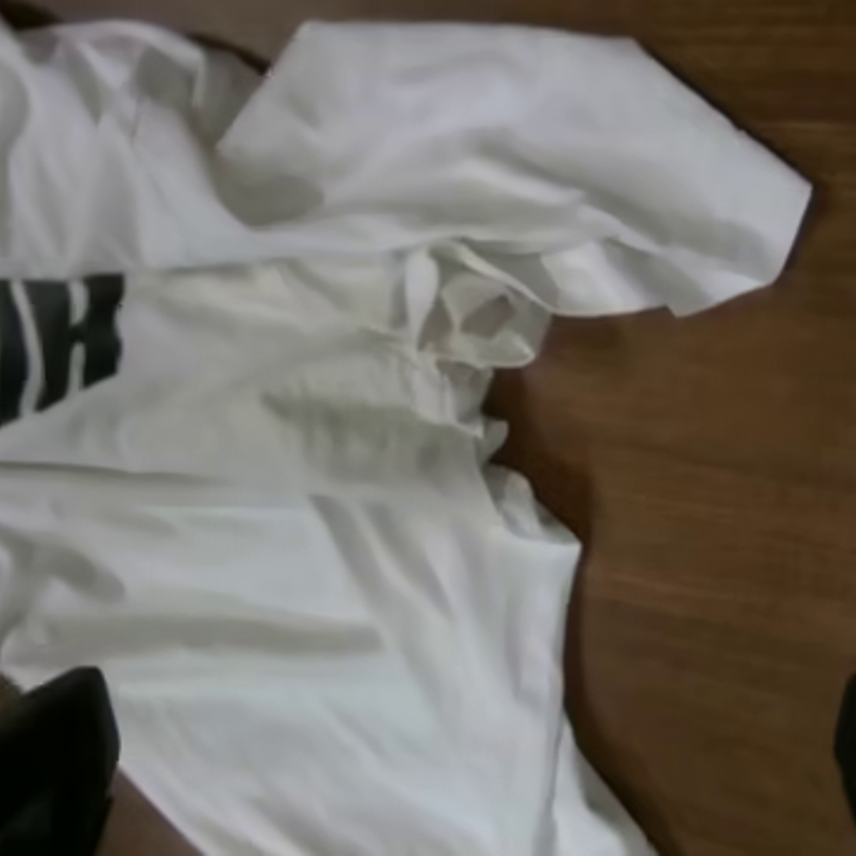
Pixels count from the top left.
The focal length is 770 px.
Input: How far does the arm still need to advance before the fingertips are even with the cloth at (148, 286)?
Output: 21.3 cm
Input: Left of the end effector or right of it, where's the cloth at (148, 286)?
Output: left
